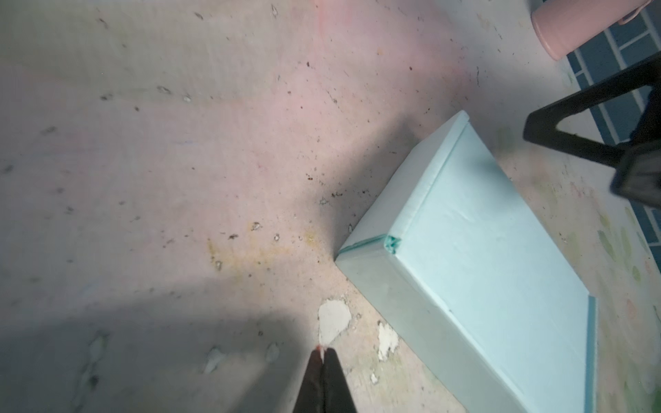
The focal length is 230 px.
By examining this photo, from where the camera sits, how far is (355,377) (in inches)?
4.50

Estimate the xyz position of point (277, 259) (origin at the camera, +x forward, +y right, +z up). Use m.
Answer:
(0.111, -0.021, -0.015)

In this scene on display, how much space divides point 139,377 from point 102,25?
0.136 m

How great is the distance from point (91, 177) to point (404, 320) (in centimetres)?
14.5

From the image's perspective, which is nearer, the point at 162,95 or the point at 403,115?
the point at 162,95

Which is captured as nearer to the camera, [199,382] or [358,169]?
[199,382]

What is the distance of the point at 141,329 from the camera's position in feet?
0.274

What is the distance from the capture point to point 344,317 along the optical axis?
0.119 metres

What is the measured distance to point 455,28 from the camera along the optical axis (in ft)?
0.835

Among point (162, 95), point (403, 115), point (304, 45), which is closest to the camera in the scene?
point (162, 95)

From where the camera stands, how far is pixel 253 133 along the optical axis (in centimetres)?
12.0

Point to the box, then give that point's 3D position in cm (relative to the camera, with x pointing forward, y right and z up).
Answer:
[483,250], at (11.5, 8.0, -1.2)

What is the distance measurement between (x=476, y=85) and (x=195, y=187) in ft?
0.954

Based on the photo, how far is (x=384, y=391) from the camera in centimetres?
12.0

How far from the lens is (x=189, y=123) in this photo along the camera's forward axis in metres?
0.107

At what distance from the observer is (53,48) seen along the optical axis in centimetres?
9.1

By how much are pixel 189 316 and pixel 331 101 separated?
135 millimetres

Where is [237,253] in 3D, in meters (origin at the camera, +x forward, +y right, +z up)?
(0.104, -0.037, -0.012)
